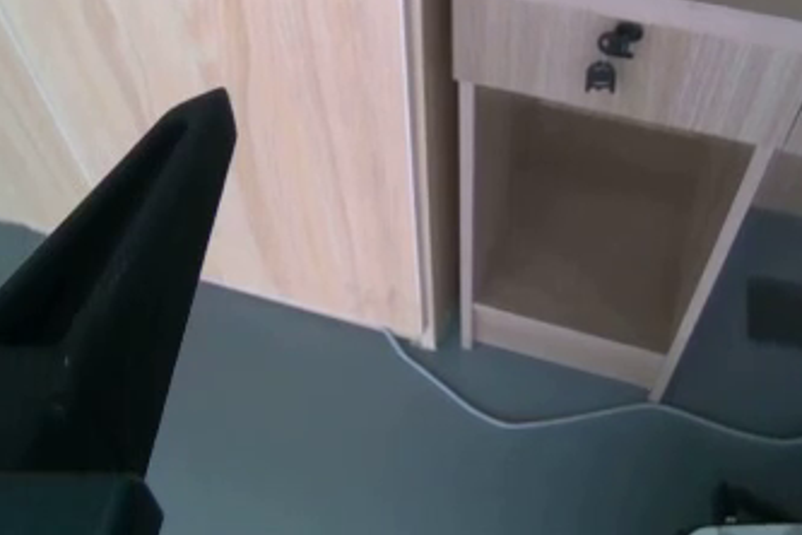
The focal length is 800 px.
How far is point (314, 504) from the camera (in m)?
0.927
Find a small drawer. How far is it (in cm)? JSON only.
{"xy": [702, 83], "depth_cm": 58.2}
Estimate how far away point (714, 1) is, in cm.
52.9
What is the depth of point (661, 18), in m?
0.540
